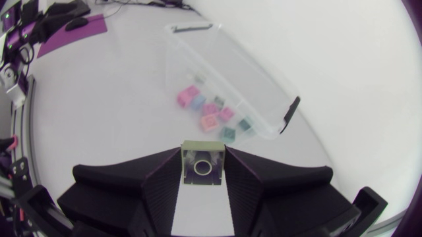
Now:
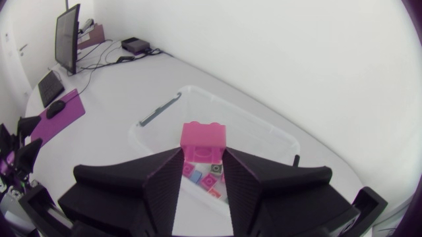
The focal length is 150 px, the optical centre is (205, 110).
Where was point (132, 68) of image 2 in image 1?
[160, 13]
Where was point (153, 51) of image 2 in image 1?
[184, 5]
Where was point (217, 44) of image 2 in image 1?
[246, 15]
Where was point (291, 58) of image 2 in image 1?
[305, 45]
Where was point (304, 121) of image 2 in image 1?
[301, 105]
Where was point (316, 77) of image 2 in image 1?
[322, 68]
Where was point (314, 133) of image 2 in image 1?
[307, 120]
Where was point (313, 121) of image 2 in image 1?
[309, 108]
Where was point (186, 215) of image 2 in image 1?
[178, 135]
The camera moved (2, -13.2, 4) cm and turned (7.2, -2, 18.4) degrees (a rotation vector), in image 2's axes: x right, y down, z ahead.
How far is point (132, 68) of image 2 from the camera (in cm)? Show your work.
Same point in image 1: (160, 13)
Lens distortion: too large to triangulate
Estimated depth ≈ 70.8 cm
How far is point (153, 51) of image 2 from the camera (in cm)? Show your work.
Same point in image 1: (184, 5)
Lens distortion: too large to triangulate
Estimated depth ≈ 84.1 cm
